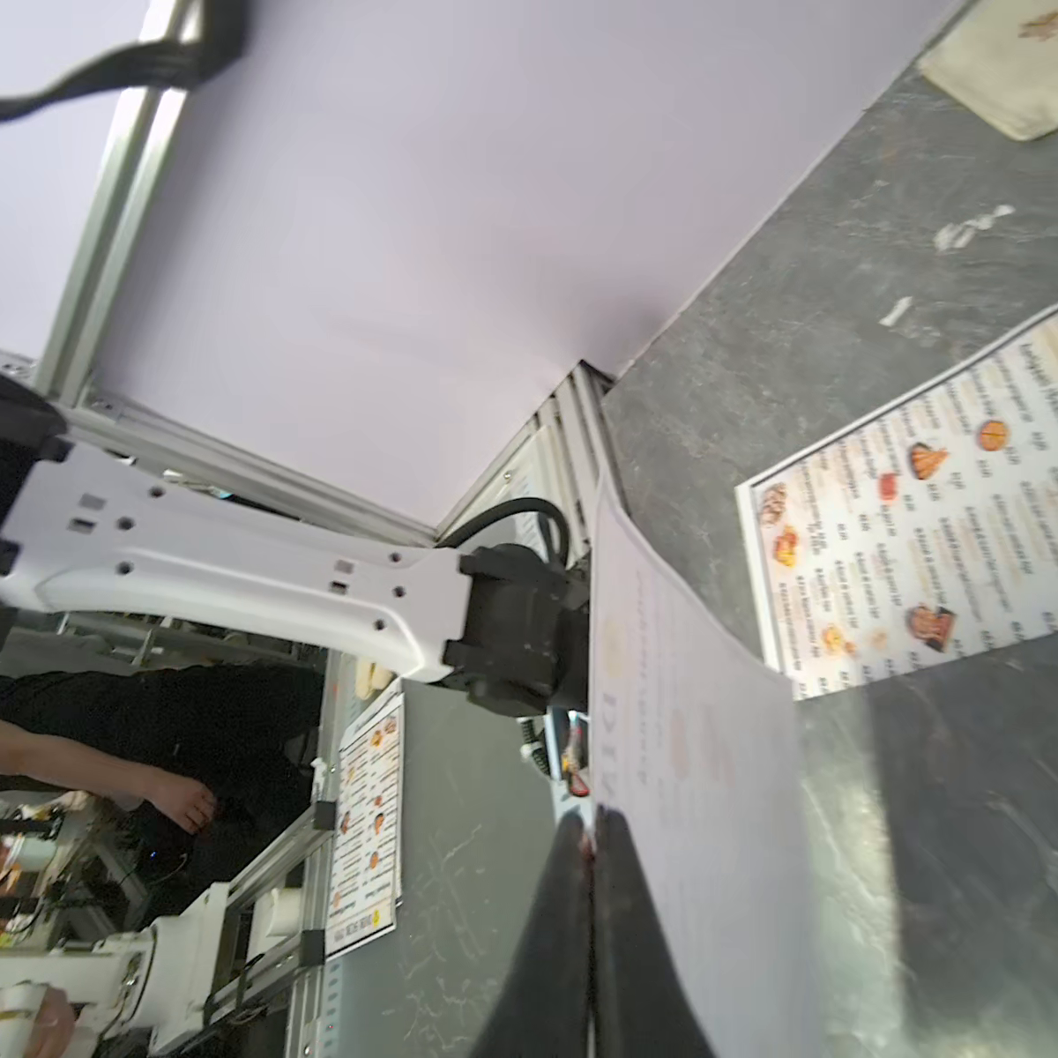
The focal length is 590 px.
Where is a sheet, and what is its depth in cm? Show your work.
Position in the image: (1030, 501)
Edge pixels: (959, 365), (1036, 636)
Size in pixels = sqrt((1036 - 959)^2 + (636 - 365)^2) = 282 px
True size ≈ 13.7 cm
Distance from the camera = focal length * true size / size in pixels = 590 * 13.7 / 282 = 28.7 cm
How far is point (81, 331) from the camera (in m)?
0.471
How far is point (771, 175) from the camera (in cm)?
48.4
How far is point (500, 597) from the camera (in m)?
0.335
